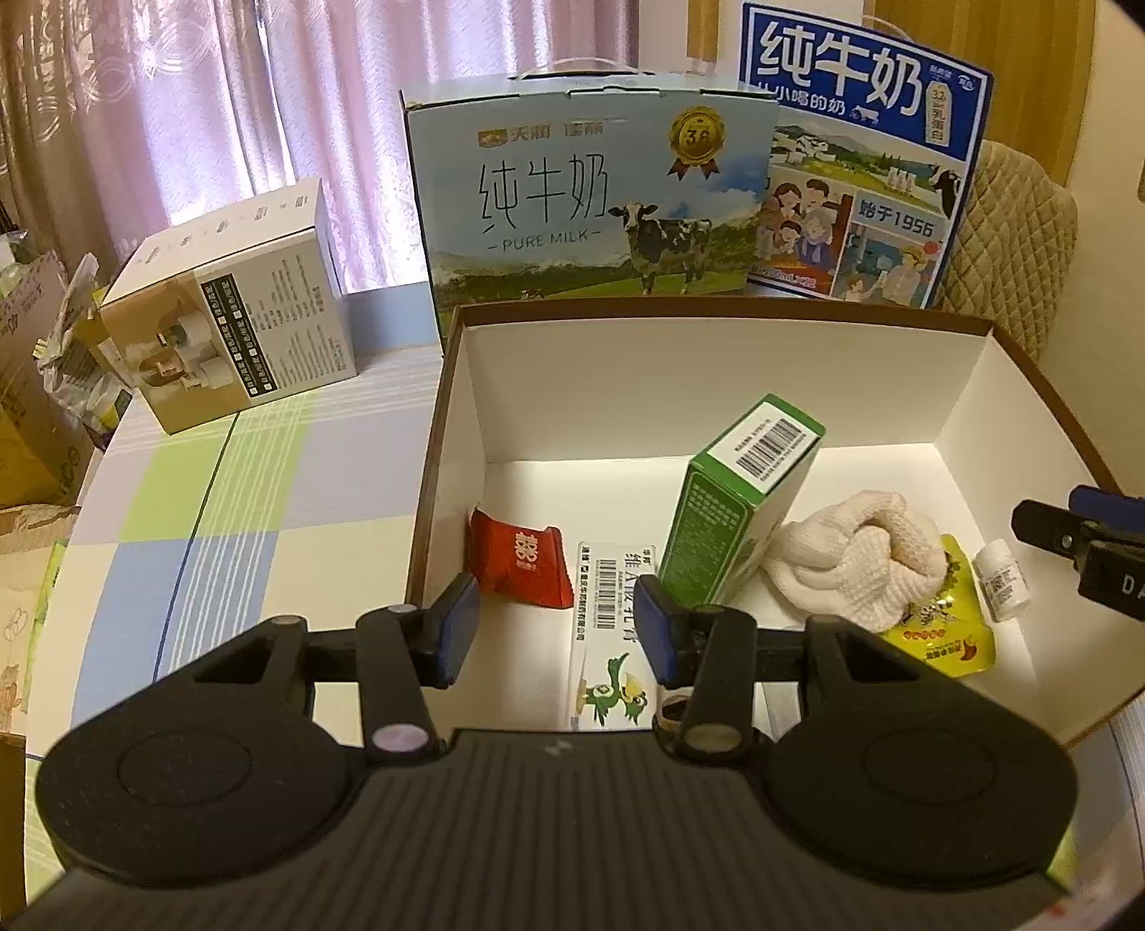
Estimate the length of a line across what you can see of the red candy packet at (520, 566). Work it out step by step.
True span ≈ 3.6 cm
Opposite edges: (513, 598), (529, 528)
Apparent span = √((529 − 513)² + (598 − 528)²) = 72 px
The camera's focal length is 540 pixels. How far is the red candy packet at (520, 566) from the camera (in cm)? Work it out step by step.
Distance = focal length × true span ÷ apparent span = 540 × 3.6 ÷ 72 = 27.0 cm
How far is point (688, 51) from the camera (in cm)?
69.8
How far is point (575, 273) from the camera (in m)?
0.385
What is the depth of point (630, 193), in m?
0.349
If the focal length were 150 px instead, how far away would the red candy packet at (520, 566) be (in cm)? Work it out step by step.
Distance = focal length × true span ÷ apparent span = 150 × 3.6 ÷ 72 = 7.5 cm
